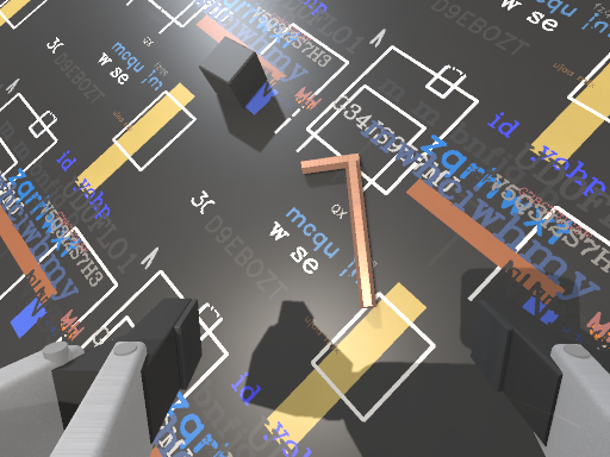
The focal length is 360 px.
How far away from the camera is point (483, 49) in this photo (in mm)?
209

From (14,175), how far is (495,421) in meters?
0.320

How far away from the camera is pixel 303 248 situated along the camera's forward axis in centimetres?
19.6

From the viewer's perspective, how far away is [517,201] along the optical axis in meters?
0.182

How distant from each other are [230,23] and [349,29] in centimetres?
8.4

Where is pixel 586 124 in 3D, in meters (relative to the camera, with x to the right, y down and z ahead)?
(0.145, -0.054, 0.186)

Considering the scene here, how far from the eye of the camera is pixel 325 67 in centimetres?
22.6

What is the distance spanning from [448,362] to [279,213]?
113 millimetres

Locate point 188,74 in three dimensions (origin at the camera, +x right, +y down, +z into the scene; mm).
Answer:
(-79, -104, 246)

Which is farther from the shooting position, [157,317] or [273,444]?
[273,444]

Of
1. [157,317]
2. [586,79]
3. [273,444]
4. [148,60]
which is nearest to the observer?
[157,317]

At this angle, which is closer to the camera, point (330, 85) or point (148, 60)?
point (330, 85)

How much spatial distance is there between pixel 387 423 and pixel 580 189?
0.478ft

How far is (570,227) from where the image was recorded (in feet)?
0.570

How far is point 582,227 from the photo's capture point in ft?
0.567

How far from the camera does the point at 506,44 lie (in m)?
0.207

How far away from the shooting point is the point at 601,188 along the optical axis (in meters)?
0.176
